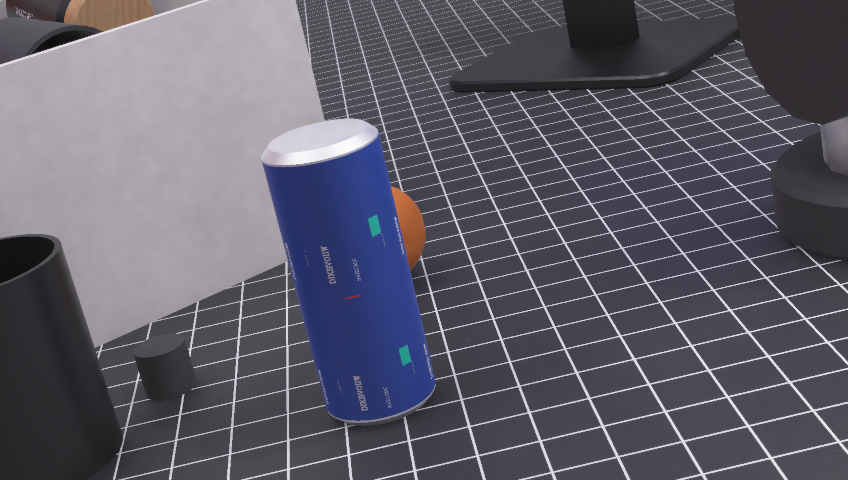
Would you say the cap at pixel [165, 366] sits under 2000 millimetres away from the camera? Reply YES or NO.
YES

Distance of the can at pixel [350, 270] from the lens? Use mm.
596 millimetres

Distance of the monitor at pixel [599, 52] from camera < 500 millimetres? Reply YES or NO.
NO

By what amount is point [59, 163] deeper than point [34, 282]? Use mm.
152 millimetres

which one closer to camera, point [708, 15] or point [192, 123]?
point [192, 123]

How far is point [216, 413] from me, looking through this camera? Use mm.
674 millimetres

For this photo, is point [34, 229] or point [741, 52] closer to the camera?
point [34, 229]

